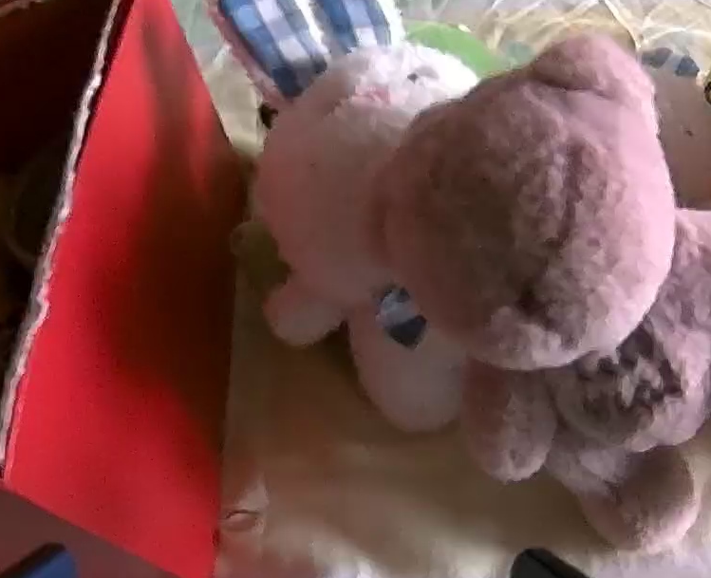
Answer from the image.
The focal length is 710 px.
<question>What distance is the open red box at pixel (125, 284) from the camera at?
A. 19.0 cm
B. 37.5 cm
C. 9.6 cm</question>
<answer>A</answer>
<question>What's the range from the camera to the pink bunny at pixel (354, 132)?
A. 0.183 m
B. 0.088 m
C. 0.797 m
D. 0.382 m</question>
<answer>A</answer>
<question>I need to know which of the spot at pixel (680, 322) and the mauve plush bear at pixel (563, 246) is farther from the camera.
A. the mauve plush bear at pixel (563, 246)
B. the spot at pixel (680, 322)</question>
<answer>B</answer>
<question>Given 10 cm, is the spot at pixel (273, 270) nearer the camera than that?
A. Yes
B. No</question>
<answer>B</answer>
